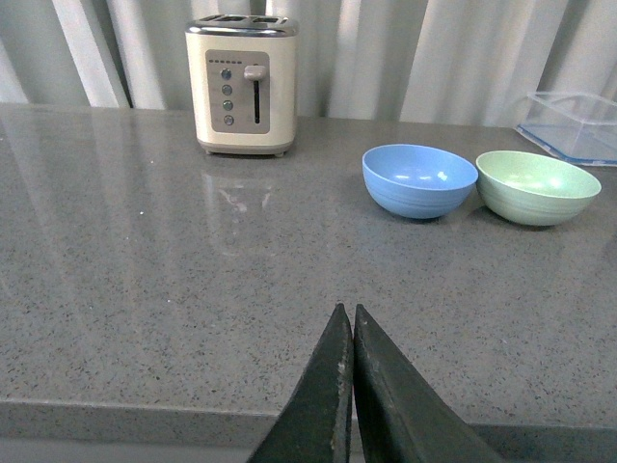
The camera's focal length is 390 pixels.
Operator: Taking depth into account, what's the distance between the point at <137, 445> and the point at <224, 79>?
Robot: 43.9 centimetres.
Operator: what depth is the point at <149, 180> at
Robot: 52.8 centimetres.
Operator: Tell me which of the point at <224, 79> and the point at <556, 370> is more distant from the lens.
Robot: The point at <224, 79>.
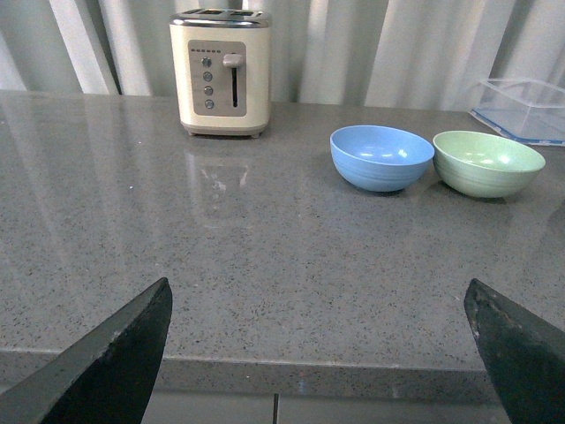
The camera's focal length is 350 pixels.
Operator: Taking depth into account, what's the distance between the point at <273, 408> and the point at <214, 321>?
Robot: 7.8 centimetres.
Operator: what depth is the point at <541, 297> at
Robot: 31.2 centimetres.
Operator: Tell me which of the point at <447, 161> and the point at <214, 321> is more distant from the lens.
Robot: The point at <447, 161>.
